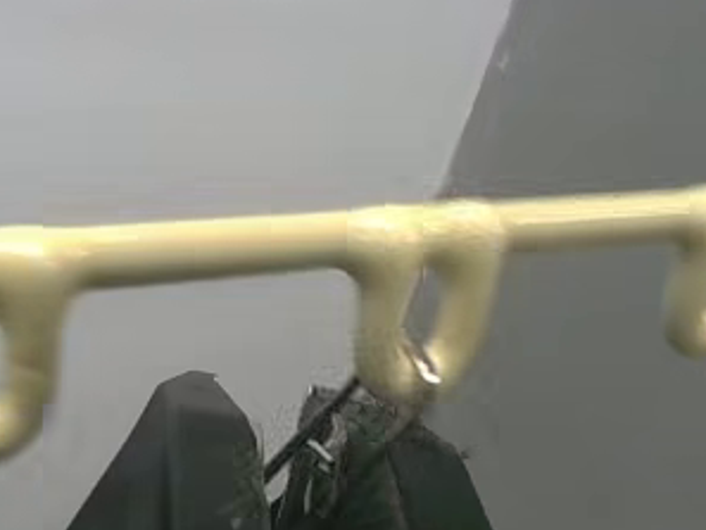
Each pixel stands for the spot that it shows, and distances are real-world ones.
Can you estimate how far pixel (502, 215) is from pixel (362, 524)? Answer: 3.2cm
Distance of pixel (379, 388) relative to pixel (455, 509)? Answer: 1.8cm
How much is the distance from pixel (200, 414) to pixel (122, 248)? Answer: 1.6cm
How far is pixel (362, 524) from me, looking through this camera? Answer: 7.7cm
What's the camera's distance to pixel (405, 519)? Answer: 7.3cm
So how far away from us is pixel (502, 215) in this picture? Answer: 9.0cm
